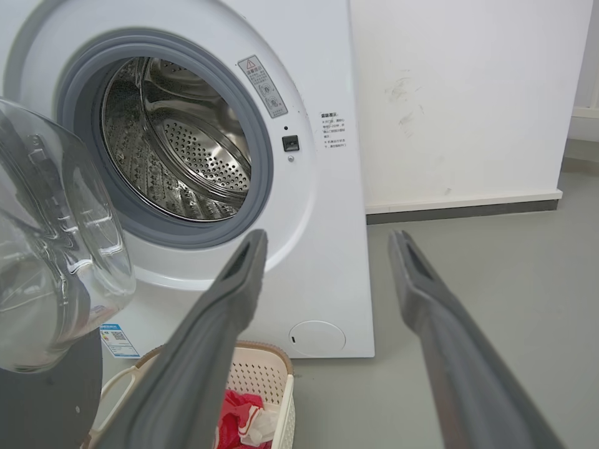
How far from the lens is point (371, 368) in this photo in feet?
2.117

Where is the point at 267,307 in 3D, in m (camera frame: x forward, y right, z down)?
(0.593, -0.060, 0.159)

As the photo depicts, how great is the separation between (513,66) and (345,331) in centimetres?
88.4

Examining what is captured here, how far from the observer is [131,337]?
0.704 m

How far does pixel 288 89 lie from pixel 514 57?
808 mm

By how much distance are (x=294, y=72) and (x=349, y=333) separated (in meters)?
0.476

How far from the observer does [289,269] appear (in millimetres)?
541

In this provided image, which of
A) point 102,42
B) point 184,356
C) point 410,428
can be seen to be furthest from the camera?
point 410,428

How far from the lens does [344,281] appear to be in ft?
1.766

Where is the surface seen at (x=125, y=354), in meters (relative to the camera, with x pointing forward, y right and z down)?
(0.745, -0.411, 0.307)

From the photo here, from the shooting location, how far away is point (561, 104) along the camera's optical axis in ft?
2.799

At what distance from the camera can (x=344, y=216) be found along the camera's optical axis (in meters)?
0.471

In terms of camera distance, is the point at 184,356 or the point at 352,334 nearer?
the point at 184,356

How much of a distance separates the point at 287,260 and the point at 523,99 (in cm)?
88.9

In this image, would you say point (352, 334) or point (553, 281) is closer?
point (352, 334)

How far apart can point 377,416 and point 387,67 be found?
35.09 inches

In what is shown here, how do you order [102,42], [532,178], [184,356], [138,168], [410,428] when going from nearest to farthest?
[184,356] < [102,42] < [410,428] < [138,168] < [532,178]

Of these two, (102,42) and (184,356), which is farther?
(102,42)

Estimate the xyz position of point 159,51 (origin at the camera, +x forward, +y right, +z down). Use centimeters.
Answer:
(40.6, -18.3, -22.6)

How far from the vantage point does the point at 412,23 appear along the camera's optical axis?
0.819m

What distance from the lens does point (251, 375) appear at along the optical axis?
601 mm

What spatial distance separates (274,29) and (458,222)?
0.945m

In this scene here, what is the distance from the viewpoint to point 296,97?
410mm
